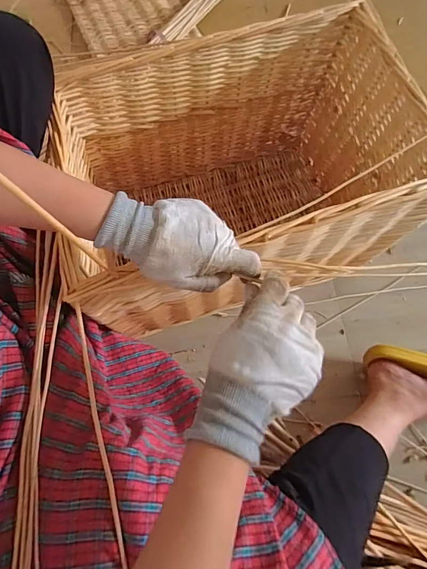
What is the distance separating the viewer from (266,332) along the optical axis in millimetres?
339

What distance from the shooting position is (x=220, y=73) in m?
0.590

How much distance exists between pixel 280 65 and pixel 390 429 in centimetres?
62.9

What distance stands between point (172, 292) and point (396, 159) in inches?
15.89

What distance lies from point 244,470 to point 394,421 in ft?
1.428

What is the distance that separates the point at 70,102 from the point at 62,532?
55.1cm

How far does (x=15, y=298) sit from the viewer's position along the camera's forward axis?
0.456 m

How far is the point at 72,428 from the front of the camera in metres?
0.421

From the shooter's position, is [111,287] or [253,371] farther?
[111,287]

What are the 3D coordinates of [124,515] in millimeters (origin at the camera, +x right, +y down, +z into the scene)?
(-85, 207, 388)

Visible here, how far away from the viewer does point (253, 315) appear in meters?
0.346

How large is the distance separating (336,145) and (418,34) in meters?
0.607

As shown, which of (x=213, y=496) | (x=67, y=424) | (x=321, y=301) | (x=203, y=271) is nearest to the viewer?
(x=213, y=496)

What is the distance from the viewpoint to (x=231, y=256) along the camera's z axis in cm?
37.5

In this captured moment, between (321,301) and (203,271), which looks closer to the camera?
(203,271)

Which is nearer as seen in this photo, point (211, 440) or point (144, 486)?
point (211, 440)

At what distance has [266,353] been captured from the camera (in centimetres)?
33.7

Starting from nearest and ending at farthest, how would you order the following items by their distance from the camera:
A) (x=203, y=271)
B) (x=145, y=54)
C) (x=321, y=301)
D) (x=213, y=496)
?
(x=213, y=496) < (x=203, y=271) < (x=145, y=54) < (x=321, y=301)

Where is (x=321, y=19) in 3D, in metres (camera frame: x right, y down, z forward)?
(0.171, -0.423, 0.538)

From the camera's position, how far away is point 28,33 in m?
0.415

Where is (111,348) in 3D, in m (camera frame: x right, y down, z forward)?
(-0.170, 0.095, 0.634)

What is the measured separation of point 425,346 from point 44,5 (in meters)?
1.433

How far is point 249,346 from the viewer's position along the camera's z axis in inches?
13.40
